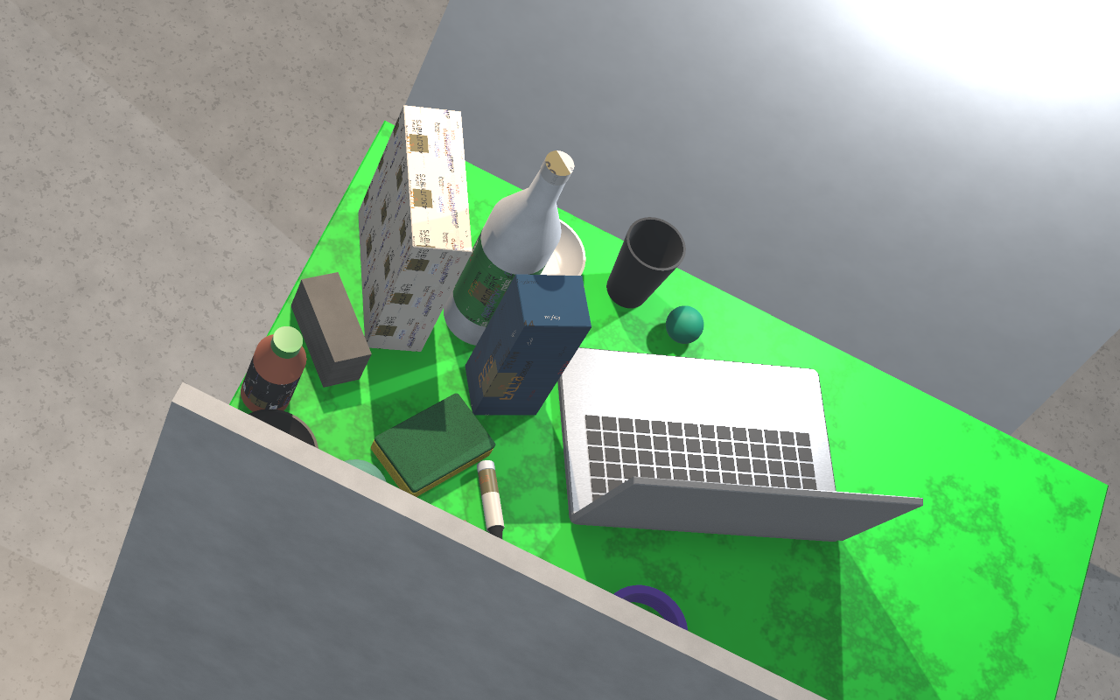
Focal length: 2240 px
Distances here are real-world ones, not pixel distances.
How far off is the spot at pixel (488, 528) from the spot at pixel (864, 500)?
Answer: 0.39m.
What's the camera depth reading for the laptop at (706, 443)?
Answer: 2.45m.
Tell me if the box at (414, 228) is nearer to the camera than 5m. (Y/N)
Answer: Y.
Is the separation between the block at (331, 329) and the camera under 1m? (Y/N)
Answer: N.
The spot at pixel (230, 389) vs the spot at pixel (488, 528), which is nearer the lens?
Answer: The spot at pixel (488, 528).
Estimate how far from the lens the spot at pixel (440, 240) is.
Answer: 2.24m.
